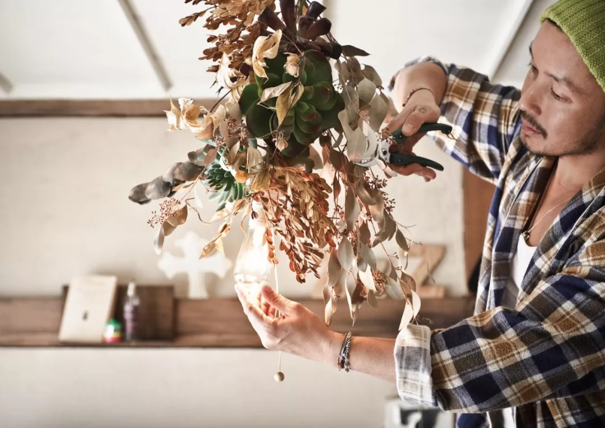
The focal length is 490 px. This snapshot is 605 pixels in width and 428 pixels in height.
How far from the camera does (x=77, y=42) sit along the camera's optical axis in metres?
1.83

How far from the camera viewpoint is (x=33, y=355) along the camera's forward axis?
2.37m

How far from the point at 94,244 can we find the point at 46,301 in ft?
1.11

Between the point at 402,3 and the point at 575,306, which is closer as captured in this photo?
the point at 575,306

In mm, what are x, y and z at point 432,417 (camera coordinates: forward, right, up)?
(2260, 594, -930)

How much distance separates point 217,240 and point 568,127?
0.63m

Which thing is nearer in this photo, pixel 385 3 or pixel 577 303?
pixel 577 303

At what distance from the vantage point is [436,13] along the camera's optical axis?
1.60 m

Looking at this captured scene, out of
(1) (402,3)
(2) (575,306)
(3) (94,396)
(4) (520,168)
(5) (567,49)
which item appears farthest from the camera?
(3) (94,396)

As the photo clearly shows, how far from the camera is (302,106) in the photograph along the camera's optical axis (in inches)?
20.5

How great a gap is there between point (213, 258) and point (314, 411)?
88 centimetres

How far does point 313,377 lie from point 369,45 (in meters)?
1.52

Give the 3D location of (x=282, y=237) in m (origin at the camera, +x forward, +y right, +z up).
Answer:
(0.61, -0.03, -0.03)

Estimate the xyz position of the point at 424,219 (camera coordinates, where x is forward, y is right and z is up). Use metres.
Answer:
(2.40, 0.59, -0.03)

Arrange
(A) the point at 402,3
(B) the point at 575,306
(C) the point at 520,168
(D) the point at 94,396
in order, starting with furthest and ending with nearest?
(D) the point at 94,396
(A) the point at 402,3
(C) the point at 520,168
(B) the point at 575,306

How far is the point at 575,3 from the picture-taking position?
2.67ft

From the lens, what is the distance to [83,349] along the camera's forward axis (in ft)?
7.75

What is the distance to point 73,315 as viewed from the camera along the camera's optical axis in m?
2.26

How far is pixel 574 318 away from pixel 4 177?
261 cm

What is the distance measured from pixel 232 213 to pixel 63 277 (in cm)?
211

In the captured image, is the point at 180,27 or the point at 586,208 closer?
the point at 586,208

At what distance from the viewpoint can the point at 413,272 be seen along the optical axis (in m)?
2.34

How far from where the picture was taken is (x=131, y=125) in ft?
8.05
